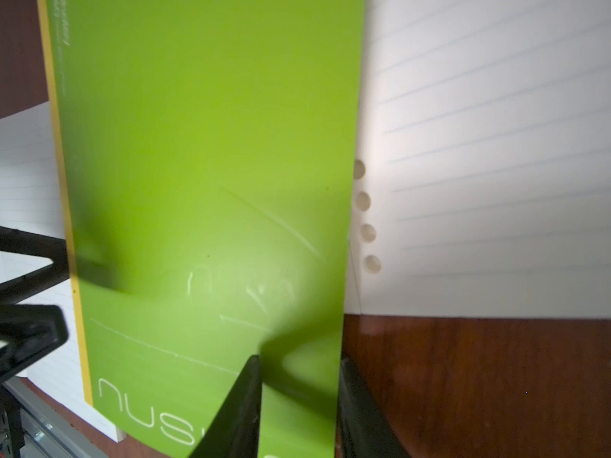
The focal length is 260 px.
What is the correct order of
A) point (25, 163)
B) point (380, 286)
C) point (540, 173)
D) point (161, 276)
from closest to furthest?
point (540, 173), point (380, 286), point (161, 276), point (25, 163)

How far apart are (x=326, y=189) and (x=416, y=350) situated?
54mm

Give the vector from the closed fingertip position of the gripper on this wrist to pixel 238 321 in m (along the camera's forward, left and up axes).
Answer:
(0.004, 0.027, 0.017)

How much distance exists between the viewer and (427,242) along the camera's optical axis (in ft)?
0.241

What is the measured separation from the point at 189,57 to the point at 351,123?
63 millimetres

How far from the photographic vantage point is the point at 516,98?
0.197ft

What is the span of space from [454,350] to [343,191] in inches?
2.14

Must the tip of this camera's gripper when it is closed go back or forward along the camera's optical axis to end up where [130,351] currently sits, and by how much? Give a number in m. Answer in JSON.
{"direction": "forward", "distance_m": 0.037}

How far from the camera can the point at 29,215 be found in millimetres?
171

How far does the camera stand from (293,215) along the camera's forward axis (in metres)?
0.083

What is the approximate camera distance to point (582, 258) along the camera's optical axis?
6.0 cm

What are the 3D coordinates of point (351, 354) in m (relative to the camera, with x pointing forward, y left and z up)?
(0.089, -0.016, -0.041)

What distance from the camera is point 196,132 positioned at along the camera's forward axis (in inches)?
3.65

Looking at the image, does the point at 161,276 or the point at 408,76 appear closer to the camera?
the point at 408,76

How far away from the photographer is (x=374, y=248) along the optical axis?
0.263 feet

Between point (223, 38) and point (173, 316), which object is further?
point (173, 316)

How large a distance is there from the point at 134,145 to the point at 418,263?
117 mm

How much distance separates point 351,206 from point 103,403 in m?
0.192

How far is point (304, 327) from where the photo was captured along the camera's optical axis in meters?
0.088

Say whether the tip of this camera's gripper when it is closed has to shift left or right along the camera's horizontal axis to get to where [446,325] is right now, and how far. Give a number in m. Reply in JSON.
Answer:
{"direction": "right", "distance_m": 0.040}

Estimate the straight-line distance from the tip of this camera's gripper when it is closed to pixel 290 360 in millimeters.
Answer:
9

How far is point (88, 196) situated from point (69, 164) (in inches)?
0.83

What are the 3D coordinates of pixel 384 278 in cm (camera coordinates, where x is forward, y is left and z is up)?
(8.0, -2.5, -1.4)

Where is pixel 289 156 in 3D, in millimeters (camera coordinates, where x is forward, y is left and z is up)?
(80, 5, 21)

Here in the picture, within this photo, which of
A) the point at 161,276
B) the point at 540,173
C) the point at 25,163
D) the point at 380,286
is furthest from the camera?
the point at 25,163

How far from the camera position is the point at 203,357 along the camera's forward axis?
0.111m
